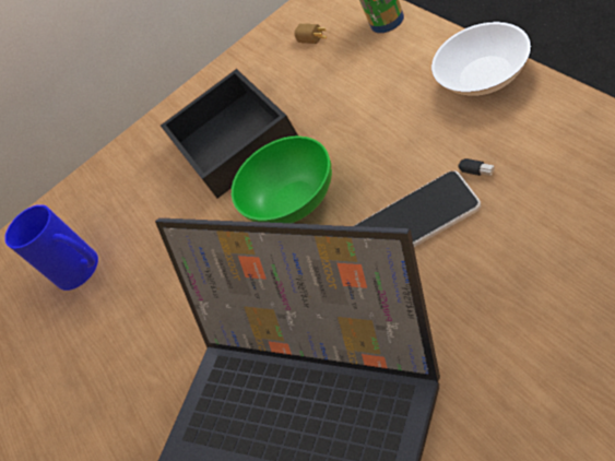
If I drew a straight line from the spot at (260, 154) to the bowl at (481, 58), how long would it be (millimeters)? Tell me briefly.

About 350 mm apart.

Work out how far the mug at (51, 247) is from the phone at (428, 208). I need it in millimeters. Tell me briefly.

Roughly 537 mm in a straight line.

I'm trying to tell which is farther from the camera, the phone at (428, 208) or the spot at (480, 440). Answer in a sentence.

The phone at (428, 208) is further.

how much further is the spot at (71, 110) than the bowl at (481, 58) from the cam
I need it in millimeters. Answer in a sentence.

The spot at (71, 110) sits 467 mm further back.

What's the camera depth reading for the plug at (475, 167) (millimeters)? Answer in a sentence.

Its depth is about 926 mm.

